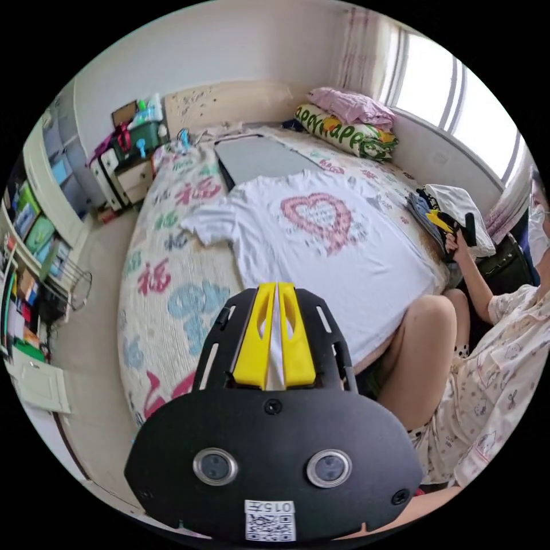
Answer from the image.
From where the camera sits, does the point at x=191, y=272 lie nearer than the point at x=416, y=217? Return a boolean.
true
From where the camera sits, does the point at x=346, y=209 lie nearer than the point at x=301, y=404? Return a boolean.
false
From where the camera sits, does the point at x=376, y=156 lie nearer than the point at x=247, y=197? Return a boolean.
false
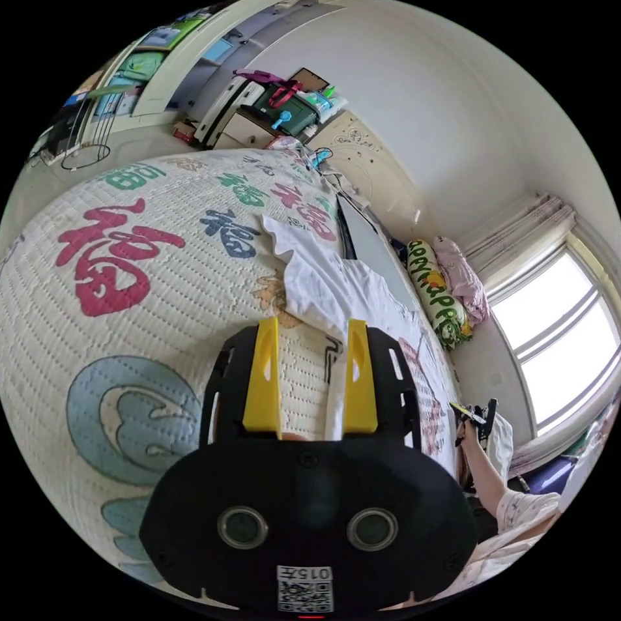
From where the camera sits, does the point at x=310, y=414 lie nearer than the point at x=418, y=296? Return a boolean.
true
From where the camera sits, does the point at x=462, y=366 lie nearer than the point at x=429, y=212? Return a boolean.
true
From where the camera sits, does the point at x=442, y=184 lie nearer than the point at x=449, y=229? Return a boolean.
true
